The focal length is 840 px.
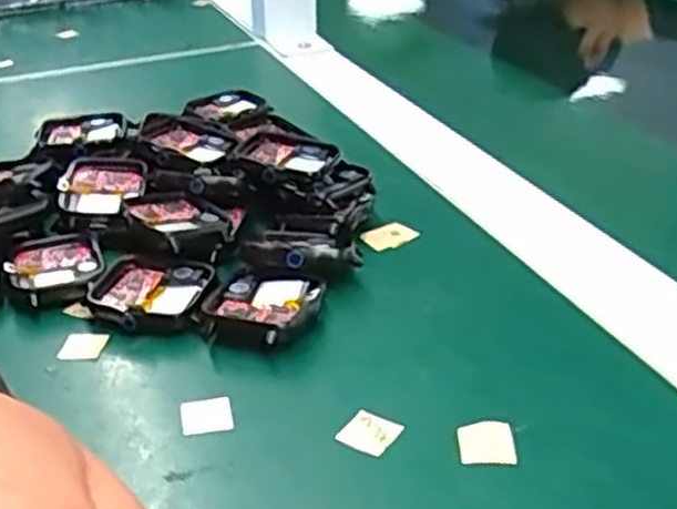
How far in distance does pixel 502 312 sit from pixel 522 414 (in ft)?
0.20

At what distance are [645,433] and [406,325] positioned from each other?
8.8 cm

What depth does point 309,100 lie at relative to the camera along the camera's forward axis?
53.3 centimetres

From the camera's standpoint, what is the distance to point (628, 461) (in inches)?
9.39

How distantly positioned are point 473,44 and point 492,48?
4.3 cm

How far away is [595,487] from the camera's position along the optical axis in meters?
0.23

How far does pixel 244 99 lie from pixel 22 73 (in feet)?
0.67

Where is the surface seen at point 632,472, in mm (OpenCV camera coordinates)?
(80, 60, 235)

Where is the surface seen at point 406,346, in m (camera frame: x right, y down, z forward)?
(0.023, 0.032, 0.291)

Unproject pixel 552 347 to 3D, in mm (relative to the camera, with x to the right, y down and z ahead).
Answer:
(71, 32, 288)

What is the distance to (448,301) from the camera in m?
0.32

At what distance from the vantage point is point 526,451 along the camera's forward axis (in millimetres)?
245

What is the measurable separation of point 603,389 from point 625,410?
0.038 feet

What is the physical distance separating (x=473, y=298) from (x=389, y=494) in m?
0.11

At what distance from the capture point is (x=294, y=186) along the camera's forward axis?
0.36 metres

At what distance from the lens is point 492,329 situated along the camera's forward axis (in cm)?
29.9

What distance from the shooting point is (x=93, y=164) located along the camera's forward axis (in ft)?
1.24

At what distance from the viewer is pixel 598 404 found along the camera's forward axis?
0.847 feet
